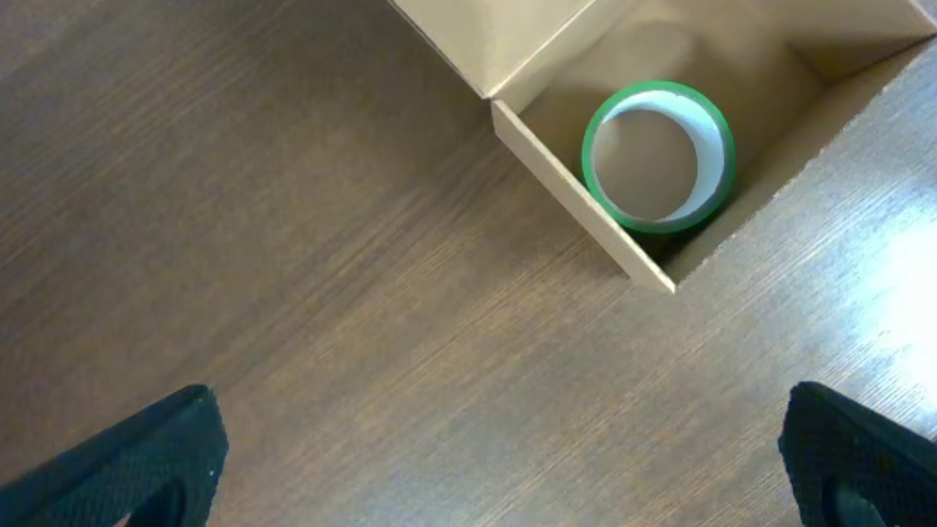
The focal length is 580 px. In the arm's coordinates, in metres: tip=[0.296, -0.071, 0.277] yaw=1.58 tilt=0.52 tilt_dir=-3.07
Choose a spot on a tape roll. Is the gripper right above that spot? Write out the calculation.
Tape roll: pixel (657, 151)
Going straight down, the gripper lands at: (524, 287)
Gap right in the picture ≈ 0.088 m
Gap up in the picture ≈ 0.091 m
Picture right, in the arm's axes = (cos(yaw), sin(yaw)) = (cos(1.58), sin(1.58)) = (-0.009, 1.000)
Picture up, in the arm's axes = (-sin(yaw), cos(yaw)) = (-1.000, -0.009)
Move = gap right · picture right + gap up · picture up = 0.088 · (-0.009, 1.000) + 0.091 · (-1.000, -0.009) = (-0.092, 0.087) m
Goal = tip + move = (0.296, -0.071) + (-0.092, 0.087) = (0.204, 0.016) m
Distance to move = √((-0.092)² + 0.087²) = 0.127 m
Lined up (within 0.02 m)? 0.127 ≥ 0.02, so no
